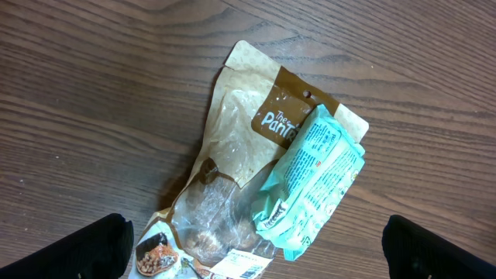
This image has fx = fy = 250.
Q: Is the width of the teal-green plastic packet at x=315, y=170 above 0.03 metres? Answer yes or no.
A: yes
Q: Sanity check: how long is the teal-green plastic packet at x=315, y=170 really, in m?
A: 0.116 metres
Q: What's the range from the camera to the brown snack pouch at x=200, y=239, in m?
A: 0.223 metres
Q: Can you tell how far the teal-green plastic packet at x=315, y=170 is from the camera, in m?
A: 0.214 metres
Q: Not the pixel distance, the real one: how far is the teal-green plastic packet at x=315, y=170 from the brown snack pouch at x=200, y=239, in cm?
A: 11.8 centimetres
